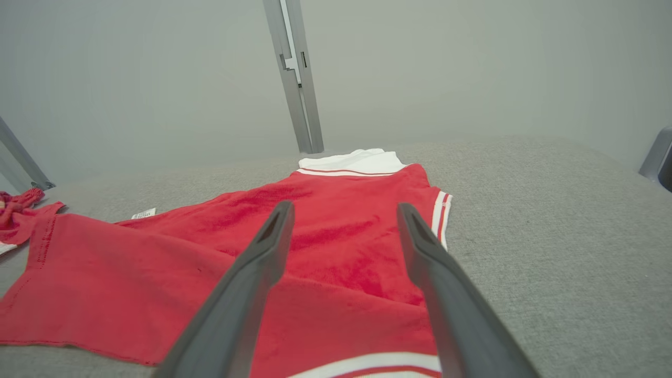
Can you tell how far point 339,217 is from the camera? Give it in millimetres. around 271 mm
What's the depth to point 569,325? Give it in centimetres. around 16.6 cm
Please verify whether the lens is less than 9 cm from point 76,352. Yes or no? no
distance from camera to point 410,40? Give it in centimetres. around 59.5 cm
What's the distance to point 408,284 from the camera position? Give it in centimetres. around 19.2 cm
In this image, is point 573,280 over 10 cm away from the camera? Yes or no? yes
